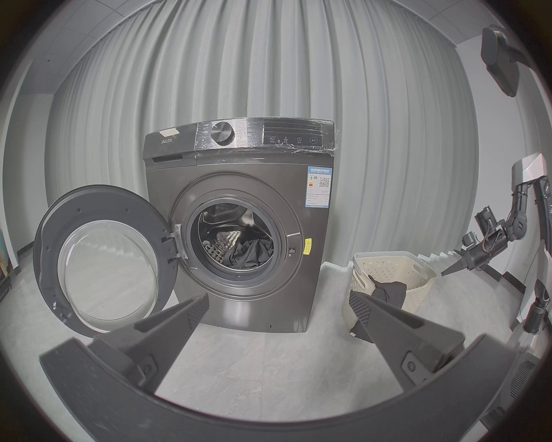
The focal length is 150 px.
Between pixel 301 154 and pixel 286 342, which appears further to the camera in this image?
pixel 286 342

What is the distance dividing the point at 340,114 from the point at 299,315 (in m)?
1.158

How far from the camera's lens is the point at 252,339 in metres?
0.569

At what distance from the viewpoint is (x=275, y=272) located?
0.484m

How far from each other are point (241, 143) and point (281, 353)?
0.784 m

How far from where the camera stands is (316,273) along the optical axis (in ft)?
1.567

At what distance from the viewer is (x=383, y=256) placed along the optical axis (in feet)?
2.139

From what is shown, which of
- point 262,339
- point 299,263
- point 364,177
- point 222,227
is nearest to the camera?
point 299,263

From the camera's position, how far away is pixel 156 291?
0.325 meters

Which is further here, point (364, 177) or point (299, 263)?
point (364, 177)

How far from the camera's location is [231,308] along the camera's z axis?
54.3cm

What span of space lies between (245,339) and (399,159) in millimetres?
1447

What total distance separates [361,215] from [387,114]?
0.745 meters

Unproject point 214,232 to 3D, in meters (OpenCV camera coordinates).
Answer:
(-0.318, 0.061, 0.747)

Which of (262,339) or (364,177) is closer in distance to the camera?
(262,339)

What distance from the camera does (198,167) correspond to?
1.247 feet

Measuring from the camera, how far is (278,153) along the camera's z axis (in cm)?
36.2

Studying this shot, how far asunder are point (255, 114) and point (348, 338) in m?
1.313

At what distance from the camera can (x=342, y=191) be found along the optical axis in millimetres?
976

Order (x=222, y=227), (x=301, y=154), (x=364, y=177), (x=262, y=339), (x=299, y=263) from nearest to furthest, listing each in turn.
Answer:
(x=301, y=154) < (x=299, y=263) < (x=262, y=339) < (x=222, y=227) < (x=364, y=177)

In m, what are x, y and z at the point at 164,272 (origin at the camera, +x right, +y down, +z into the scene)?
(-0.361, 0.168, 0.405)

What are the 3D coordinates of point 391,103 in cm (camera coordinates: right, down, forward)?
(81.3, -81.8, 70.7)

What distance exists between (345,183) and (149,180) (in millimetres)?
1059
